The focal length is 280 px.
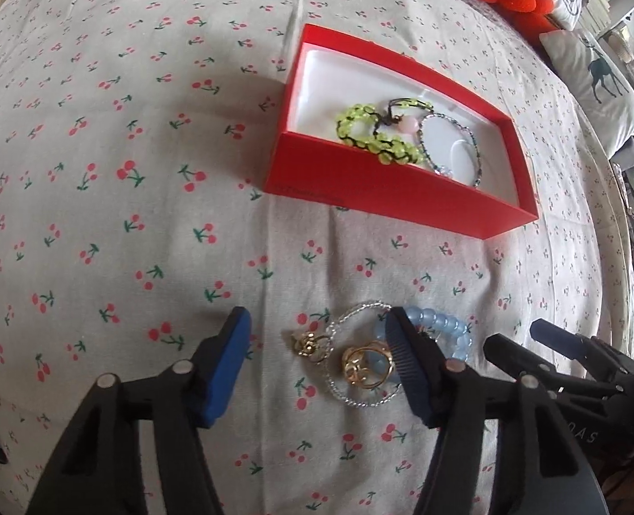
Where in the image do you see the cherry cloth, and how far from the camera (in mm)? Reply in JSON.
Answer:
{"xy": [105, 186], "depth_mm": 112}

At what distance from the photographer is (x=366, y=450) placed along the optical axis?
0.130 meters

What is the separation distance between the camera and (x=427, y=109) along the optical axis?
155mm

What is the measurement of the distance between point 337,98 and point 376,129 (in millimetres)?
27

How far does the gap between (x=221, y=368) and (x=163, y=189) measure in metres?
0.096

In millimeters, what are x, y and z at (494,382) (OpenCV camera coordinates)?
(58, 42, 69)

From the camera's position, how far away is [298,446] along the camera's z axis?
0.396 feet

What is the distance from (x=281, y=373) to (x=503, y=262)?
189 mm

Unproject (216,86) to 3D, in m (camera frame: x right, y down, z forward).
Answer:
(-0.065, -0.109, 0.143)

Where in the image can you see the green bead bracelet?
(364, 135)

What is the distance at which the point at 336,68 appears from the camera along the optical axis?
13.4cm

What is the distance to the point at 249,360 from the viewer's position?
0.412 ft

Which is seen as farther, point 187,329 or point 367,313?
point 367,313

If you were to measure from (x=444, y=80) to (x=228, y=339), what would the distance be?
0.653 ft

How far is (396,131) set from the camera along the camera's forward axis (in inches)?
5.53

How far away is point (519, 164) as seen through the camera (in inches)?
6.19

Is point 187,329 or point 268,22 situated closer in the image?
point 187,329

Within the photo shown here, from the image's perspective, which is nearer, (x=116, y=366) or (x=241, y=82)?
(x=116, y=366)

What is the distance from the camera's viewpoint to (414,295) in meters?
0.162
